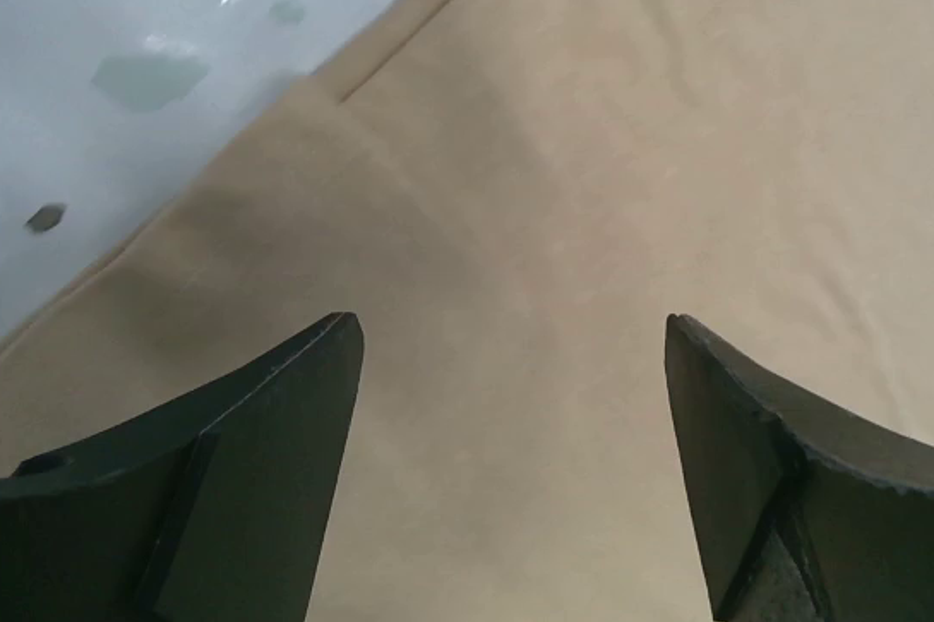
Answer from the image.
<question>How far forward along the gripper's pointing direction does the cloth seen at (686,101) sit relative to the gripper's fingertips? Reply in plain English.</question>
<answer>Only counting the approach direction, the cloth seen at (686,101) is forward of the fingertip plane by 9.4cm.</answer>
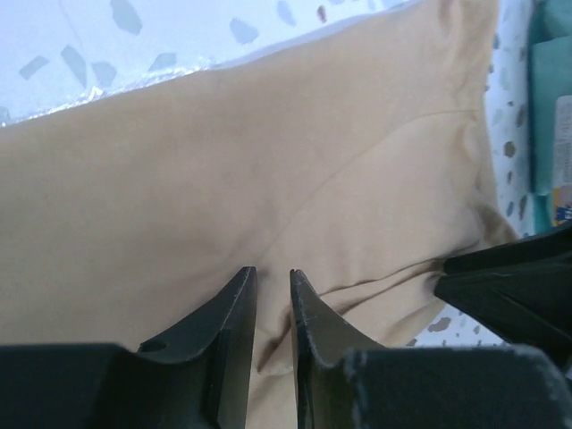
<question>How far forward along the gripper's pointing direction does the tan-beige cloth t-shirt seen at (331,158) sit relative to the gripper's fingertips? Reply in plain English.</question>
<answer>Only counting the approach direction, the tan-beige cloth t-shirt seen at (331,158) is forward of the fingertip plane by 7.9cm.</answer>
